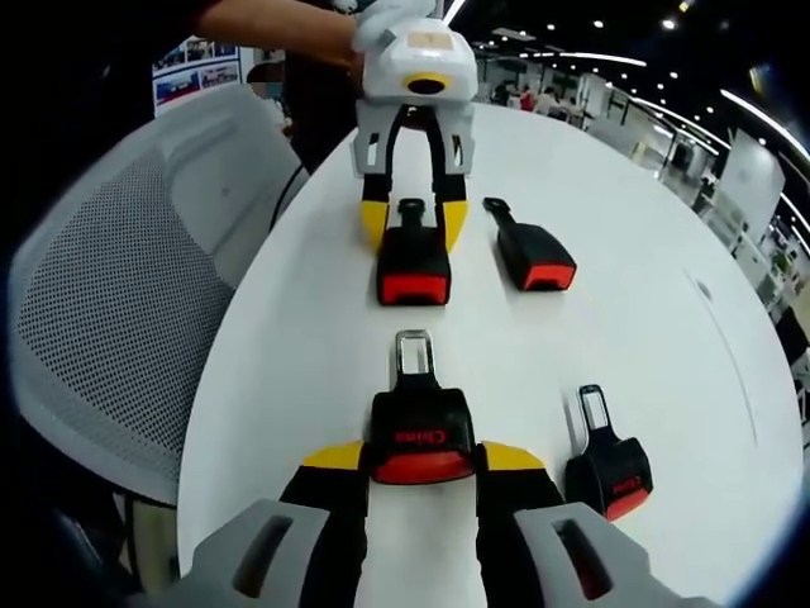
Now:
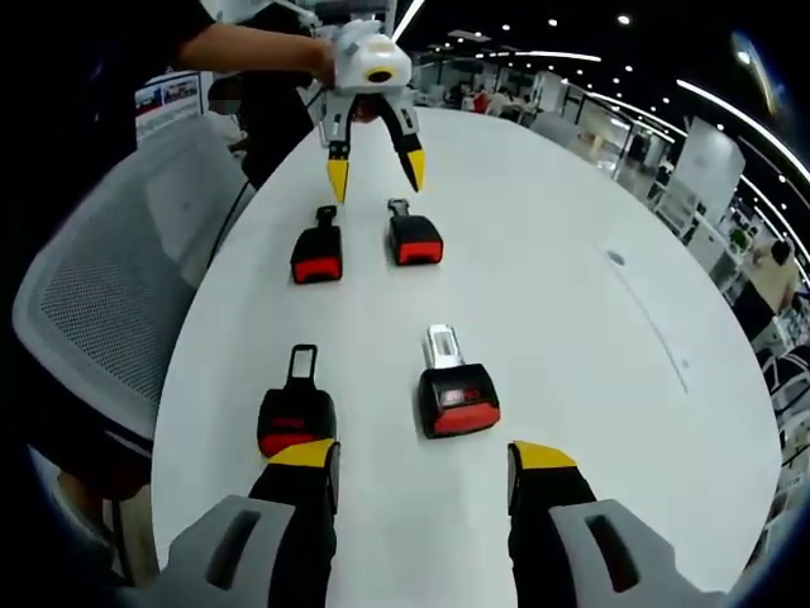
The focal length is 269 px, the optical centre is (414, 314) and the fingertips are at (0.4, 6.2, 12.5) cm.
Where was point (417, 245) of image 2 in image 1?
[548, 268]
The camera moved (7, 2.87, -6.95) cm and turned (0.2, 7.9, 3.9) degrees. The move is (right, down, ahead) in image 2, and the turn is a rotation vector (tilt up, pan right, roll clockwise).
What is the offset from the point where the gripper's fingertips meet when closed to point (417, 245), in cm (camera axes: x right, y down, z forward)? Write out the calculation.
Same point in image 1: (548, 268)
Lens distortion: too large to triangulate
Depth ≈ 26.8 cm
Right of the camera = (x - centre x) × depth / focal length = (417 - 414) × 26.8 / 269 = 0.3 cm
Down from the camera = (y - centre y) × depth / focal length = (245 - 314) × 26.8 / 269 = -6.9 cm
Offset = (right, down, depth) - fingertips = (0.3, -6.9, 26.8) - (0.4, 6.2, 12.5) = (-0.1, -13.1, 14.3) cm
Between the fingers? no
